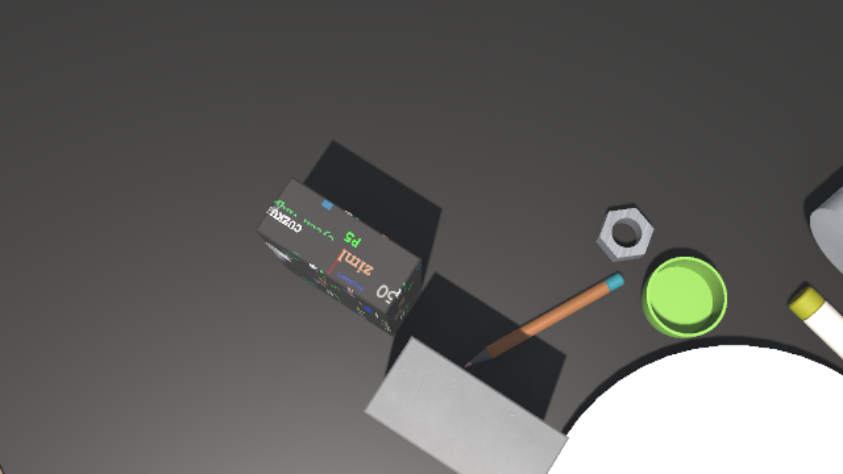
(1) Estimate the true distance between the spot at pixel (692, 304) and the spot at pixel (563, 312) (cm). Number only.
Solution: 7.0
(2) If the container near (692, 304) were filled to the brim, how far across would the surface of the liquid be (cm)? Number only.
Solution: 3.9
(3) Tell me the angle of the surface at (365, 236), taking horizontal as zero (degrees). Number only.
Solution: 0
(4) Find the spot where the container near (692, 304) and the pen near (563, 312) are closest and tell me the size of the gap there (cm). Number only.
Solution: 1.0
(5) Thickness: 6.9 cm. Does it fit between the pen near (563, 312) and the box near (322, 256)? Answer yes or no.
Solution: No.
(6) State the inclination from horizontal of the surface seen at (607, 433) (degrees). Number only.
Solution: 30
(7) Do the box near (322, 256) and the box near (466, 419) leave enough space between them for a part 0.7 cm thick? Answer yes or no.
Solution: Yes.
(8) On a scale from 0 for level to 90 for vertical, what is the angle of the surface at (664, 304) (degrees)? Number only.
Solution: 0
